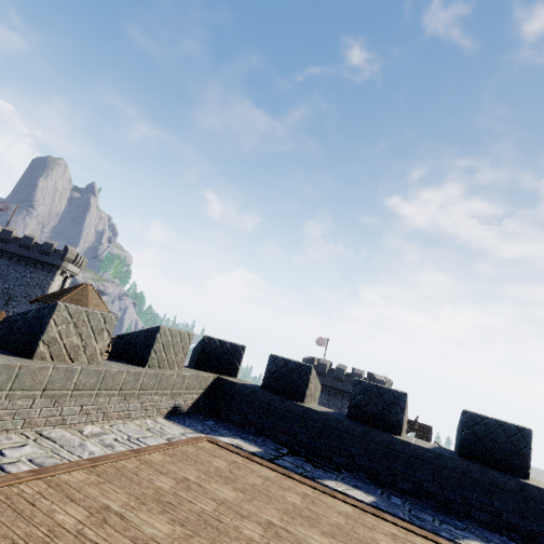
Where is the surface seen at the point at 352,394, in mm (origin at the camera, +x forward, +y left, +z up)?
(8960, -2100, -3110)

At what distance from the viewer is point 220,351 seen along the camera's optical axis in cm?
1079

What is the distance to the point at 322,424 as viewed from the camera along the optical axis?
880cm

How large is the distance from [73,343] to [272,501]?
437cm

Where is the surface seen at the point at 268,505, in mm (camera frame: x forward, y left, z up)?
(5557, 19, -3519)

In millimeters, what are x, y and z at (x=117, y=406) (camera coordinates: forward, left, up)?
(7478, 3069, -2681)

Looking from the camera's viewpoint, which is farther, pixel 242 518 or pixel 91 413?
pixel 91 413

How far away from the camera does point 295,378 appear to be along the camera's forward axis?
31.8 ft

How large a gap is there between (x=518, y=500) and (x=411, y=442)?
212 cm

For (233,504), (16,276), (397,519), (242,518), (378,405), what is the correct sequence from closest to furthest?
1. (242,518)
2. (233,504)
3. (397,519)
4. (378,405)
5. (16,276)

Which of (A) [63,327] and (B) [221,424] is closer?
(A) [63,327]

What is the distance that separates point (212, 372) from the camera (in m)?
10.7

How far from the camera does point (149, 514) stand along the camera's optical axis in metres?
4.56

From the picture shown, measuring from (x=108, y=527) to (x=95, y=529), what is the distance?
0.13m

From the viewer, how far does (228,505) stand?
5250 millimetres

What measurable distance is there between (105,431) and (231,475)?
2508mm

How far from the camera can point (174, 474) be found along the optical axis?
5825 millimetres

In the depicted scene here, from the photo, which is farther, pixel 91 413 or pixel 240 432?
pixel 240 432

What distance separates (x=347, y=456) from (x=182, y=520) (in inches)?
194

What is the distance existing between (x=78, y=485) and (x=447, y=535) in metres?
5.89

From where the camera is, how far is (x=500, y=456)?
24.1 feet

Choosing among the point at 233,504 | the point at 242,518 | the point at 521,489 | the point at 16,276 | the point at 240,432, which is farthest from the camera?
the point at 16,276

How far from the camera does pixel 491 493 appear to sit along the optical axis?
7.04 metres
